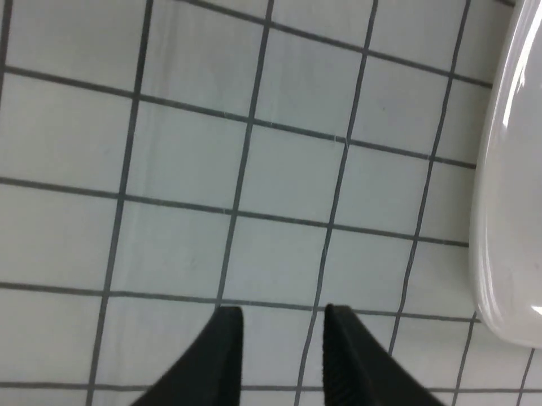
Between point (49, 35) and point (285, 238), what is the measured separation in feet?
0.414

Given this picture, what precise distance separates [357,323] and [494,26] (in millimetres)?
209

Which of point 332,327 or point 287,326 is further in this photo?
point 287,326

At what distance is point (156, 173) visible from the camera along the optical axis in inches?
8.23

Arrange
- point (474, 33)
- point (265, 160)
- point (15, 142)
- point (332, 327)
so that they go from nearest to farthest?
point (332, 327) → point (15, 142) → point (265, 160) → point (474, 33)

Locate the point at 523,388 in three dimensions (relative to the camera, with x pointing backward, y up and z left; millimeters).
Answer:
(-296, -107, -145)

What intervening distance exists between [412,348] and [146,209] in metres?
0.155

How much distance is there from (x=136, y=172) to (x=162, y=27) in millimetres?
58

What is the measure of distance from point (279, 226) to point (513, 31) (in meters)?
0.138

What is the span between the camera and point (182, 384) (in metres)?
0.080

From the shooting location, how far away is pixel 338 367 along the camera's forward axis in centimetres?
9.9

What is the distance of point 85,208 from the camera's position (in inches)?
7.93

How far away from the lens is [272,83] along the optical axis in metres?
0.221

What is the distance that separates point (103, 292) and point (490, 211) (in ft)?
0.612

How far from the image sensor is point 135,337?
21.5 centimetres

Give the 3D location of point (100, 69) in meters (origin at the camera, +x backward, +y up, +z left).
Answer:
(-0.196, 0.052, 0.066)

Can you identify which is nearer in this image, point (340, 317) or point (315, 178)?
point (340, 317)

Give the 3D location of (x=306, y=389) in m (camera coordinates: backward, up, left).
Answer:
(-0.248, -0.091, -0.017)

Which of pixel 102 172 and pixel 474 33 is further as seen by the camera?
pixel 474 33

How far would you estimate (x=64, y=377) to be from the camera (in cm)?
20.8

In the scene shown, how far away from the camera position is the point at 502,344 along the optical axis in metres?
0.286

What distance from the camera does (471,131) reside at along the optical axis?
0.260m

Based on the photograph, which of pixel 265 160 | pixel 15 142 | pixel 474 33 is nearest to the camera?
pixel 15 142
